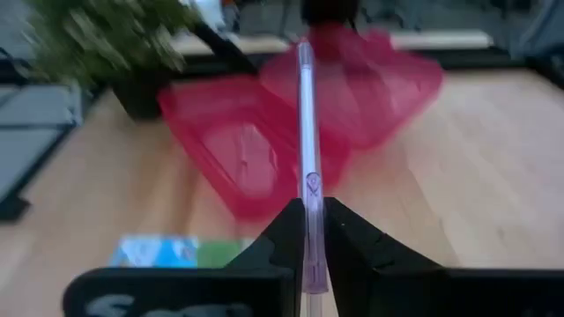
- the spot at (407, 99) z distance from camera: 32.3 centimeters
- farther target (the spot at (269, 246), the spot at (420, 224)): the spot at (420, 224)
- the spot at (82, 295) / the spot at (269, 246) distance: 3.9 centimeters
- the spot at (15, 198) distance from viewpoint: 28.6 centimeters
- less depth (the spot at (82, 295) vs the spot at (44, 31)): the spot at (82, 295)
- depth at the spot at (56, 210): 28.1 centimeters
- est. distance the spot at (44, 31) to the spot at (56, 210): 17.1 centimeters
